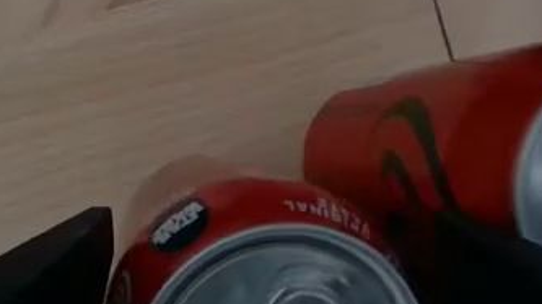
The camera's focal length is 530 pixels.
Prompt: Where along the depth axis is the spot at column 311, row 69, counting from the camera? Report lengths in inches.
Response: Looks like 8.6 in.

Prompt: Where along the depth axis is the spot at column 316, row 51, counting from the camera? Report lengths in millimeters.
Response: The depth is 220 mm.

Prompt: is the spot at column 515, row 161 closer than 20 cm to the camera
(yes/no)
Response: Yes.

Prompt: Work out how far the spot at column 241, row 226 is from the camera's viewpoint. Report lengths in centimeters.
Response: Around 9.3 cm.

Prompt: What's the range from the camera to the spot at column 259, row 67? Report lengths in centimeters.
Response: 21.4 cm.

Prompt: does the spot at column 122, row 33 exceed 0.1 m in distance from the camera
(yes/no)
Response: Yes.

